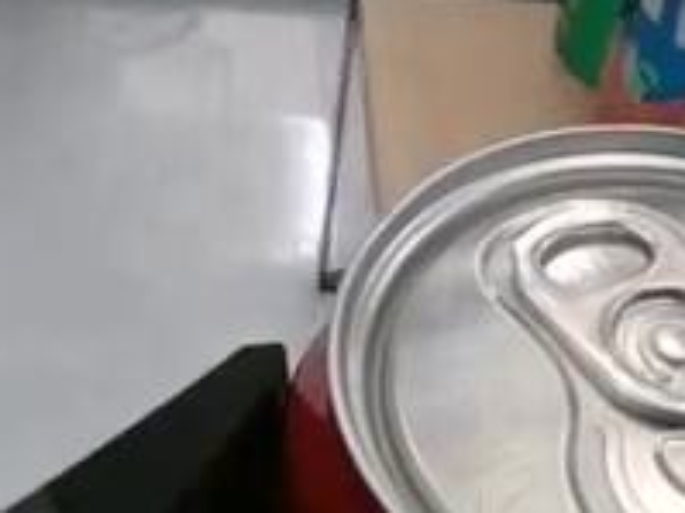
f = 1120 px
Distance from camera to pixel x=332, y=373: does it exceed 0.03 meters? Yes
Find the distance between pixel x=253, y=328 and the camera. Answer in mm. About 466 millimeters.
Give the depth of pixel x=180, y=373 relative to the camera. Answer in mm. Somewhere near 448 millimeters.
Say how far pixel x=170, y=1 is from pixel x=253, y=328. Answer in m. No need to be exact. Roughly 0.24 meters.
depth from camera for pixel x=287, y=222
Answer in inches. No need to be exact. Roughly 20 inches.
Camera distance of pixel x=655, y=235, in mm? Estimated at 93 millimeters.
